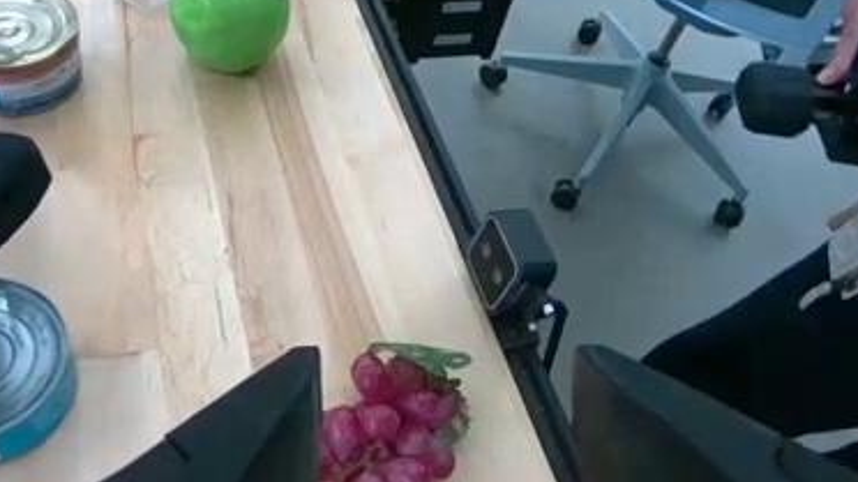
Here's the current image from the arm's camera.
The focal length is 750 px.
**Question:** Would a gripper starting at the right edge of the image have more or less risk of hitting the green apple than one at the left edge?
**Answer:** less

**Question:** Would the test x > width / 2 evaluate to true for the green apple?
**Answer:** no

